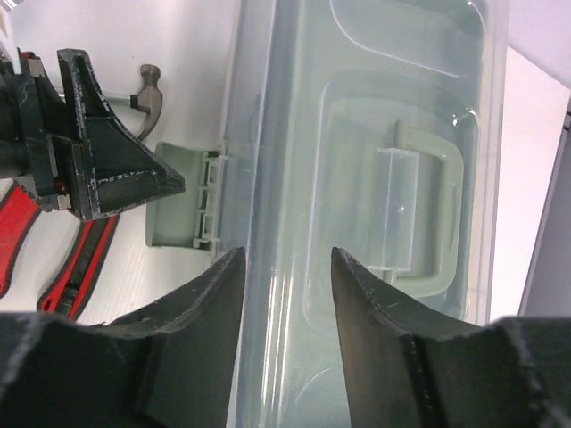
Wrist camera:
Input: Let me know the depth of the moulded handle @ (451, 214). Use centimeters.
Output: Approx. 25.5 centimeters
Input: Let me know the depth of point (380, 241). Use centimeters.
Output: Approx. 23.8 centimeters
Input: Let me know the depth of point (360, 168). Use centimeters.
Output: Approx. 23.9 centimeters
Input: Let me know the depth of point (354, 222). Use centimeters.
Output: Approx. 23.6 centimeters
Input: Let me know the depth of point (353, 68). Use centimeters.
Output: Approx. 24.2 centimeters
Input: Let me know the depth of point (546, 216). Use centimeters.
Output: Approx. 62.3 centimeters
